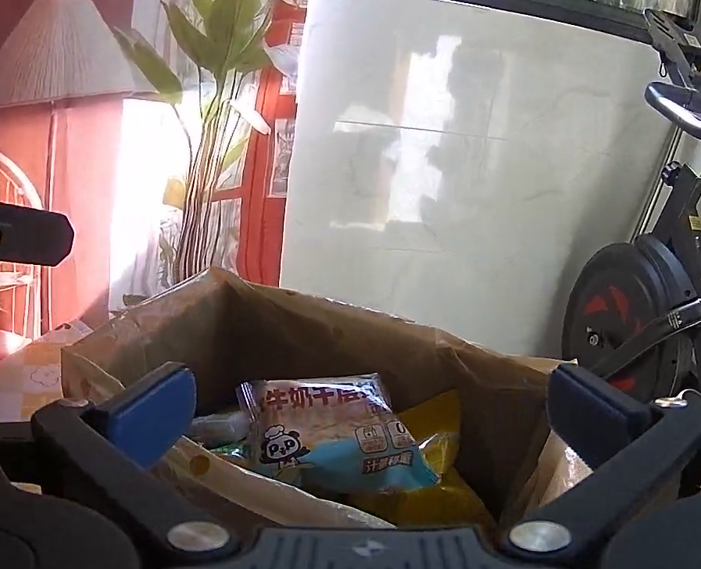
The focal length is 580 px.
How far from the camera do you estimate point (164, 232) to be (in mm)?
861

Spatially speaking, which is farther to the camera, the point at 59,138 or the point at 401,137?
the point at 401,137

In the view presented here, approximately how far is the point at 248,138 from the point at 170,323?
1.928ft

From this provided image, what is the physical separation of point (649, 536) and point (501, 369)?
363 millimetres

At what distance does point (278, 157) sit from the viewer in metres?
1.001

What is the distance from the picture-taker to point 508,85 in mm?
1283

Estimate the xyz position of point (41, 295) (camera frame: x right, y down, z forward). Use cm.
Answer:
(-40.6, 2.3, 69.4)

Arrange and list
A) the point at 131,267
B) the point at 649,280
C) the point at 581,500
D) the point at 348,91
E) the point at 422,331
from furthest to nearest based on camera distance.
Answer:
the point at 348,91, the point at 649,280, the point at 131,267, the point at 422,331, the point at 581,500

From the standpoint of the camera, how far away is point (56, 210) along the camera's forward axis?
657 millimetres

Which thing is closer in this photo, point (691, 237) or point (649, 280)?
point (691, 237)

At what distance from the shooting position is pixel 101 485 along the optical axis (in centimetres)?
6.8

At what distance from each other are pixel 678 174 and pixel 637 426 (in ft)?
3.760

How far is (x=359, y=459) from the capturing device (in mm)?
330

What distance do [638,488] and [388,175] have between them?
1323 mm

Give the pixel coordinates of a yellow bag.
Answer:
(436, 453)

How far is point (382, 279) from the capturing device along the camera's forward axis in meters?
1.470

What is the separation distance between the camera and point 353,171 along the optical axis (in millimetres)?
1342

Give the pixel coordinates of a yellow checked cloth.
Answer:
[6,383]

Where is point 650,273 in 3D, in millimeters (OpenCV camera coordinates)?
(624, -11, 1106)

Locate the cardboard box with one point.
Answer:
[139,336]
